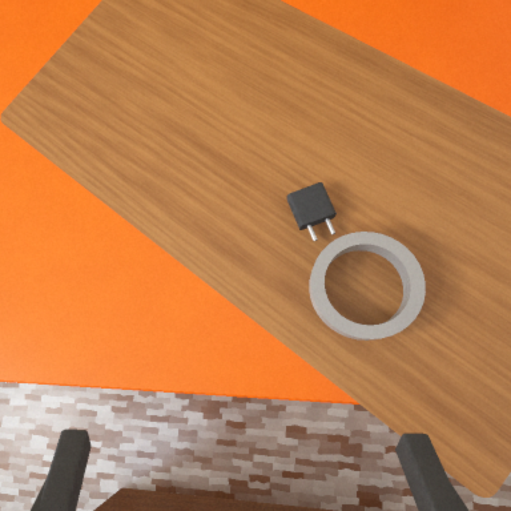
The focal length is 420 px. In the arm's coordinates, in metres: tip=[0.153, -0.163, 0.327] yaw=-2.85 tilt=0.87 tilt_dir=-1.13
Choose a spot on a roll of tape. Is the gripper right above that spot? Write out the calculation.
Roll of tape: at (399, 264)
Where the gripper would land if lowered vertically: (268, 382)
Gap right in the picture ≈ 0.125 m
Gap up in the picture ≈ 0.110 m
Picture right, in the arm's axes = (cos(yaw), sin(yaw)) = (cos(-2.85), sin(-2.85)) = (-0.958, -0.287)
Picture up, in the arm's axes = (-sin(yaw), cos(yaw)) = (0.287, -0.958)
Move = gap right · picture right + gap up · picture up = 0.125 · (-0.958, -0.287) + 0.110 · (0.287, -0.958) = (-0.088, -0.141) m
Target = tip + move = (0.153, -0.163) + (-0.088, -0.141) = (0.065, -0.304) m
Length of the move = √((-0.088)² + (-0.141)²) = 0.166 m
Lined up (within 0.02 m)? 0.166 ≥ 0.02, so no
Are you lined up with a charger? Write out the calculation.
Charger: at (312, 208)
Where the gripper would land if lowered vertically: (268, 382)
Gap right in the picture ≈ 0.047 m
Gap up in the picture ≈ 0.168 m
Picture right, in the arm's axes = (cos(yaw), sin(yaw)) = (cos(-2.85), sin(-2.85)) = (-0.958, -0.287)
Picture up, in the arm's axes = (-sin(yaw), cos(yaw)) = (0.287, -0.958)
Move = gap right · picture right + gap up · picture up = 0.047 · (-0.958, -0.287) + 0.168 · (0.287, -0.958) = (0.003, -0.174) m
Target = tip + move = (0.153, -0.163) + (0.003, -0.174) = (0.156, -0.337) m
Length of the move = √(0.003² + (-0.174)²) = 0.174 m
Lined up (within 0.02 m)? 0.174 ≥ 0.02, so no
